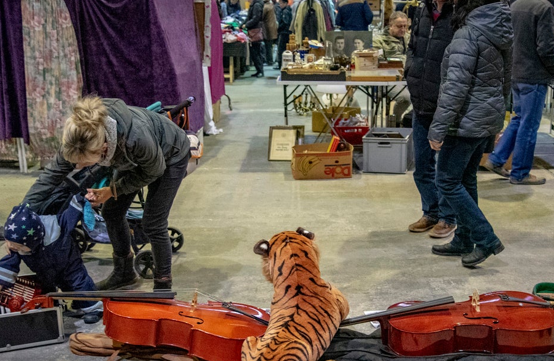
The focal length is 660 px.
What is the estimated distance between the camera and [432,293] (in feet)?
12.7

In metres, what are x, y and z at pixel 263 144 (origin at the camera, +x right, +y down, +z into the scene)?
(-0.16, -0.44, 7.98)

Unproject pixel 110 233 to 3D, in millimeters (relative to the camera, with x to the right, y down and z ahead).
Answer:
(-988, 314, 3921)

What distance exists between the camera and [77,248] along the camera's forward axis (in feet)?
12.1

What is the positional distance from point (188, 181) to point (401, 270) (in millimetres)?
2840

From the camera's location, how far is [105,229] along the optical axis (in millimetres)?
4367

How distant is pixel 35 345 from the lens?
338 centimetres

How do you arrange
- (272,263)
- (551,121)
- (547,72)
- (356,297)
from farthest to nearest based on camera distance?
(551,121), (547,72), (356,297), (272,263)

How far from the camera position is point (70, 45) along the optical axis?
6574 millimetres

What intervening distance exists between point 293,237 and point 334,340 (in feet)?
1.87

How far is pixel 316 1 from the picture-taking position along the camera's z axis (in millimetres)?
12148

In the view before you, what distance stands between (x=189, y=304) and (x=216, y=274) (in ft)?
3.10

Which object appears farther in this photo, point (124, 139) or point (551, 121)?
point (551, 121)

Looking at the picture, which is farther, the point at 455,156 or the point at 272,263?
the point at 455,156

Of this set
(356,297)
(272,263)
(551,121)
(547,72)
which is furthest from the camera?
(551,121)

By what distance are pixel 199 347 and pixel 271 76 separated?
449 inches

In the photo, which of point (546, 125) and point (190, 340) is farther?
point (546, 125)

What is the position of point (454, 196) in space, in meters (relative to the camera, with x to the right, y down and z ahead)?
(1.11, 0.10, 4.11)

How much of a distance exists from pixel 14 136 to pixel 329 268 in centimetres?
404

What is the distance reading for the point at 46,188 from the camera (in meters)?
3.49

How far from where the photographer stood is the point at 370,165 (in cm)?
657

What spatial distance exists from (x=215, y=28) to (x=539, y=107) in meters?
4.59

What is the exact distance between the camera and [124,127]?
3.18 m
